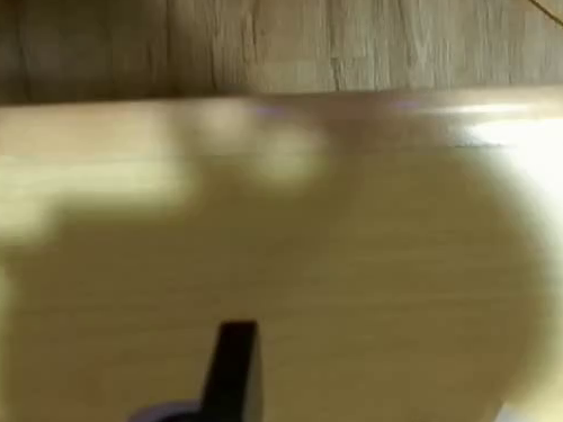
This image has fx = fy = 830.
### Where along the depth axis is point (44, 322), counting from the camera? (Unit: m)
0.384m

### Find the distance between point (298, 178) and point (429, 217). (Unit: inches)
2.3in

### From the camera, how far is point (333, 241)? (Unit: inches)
14.3in

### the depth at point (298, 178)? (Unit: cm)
36.4cm

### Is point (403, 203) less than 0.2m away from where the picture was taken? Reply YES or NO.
NO

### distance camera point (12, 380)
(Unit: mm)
388mm

